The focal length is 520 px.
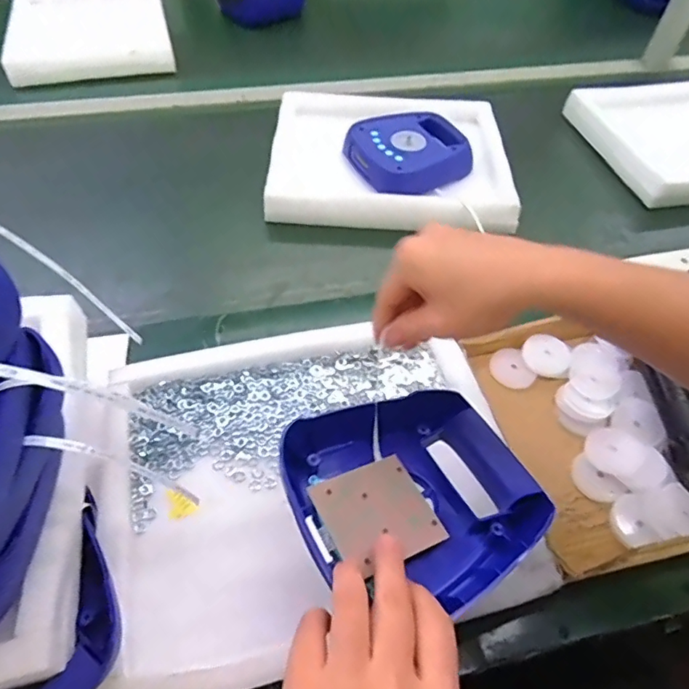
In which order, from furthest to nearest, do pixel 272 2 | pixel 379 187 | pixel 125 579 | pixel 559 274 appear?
pixel 272 2, pixel 379 187, pixel 125 579, pixel 559 274

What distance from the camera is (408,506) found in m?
0.387

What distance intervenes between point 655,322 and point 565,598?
257mm

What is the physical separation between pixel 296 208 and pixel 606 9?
1.064 metres

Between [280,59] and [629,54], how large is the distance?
77.8 centimetres

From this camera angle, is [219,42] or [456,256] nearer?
[456,256]

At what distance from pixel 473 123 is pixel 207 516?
73.6cm

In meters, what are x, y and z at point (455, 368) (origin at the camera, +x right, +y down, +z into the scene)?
(0.114, 0.024, 0.532)

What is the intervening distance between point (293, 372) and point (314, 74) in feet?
3.289

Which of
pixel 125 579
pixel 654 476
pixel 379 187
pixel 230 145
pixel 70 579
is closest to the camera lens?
pixel 70 579

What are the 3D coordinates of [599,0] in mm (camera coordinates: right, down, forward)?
(615, -829, 1245)

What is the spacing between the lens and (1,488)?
10.96 inches

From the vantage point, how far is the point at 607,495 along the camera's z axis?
489 millimetres

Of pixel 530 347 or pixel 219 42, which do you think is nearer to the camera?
pixel 530 347

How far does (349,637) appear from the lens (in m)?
0.278

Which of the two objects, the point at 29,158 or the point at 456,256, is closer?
the point at 456,256

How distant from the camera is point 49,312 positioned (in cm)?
42.5

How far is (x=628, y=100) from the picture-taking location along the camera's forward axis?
2.952ft

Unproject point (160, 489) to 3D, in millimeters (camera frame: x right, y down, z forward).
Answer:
(-163, 129, 460)

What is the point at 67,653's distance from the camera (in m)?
0.327

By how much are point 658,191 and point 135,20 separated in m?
0.932

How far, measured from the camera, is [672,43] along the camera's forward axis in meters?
0.991

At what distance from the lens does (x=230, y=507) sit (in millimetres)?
451
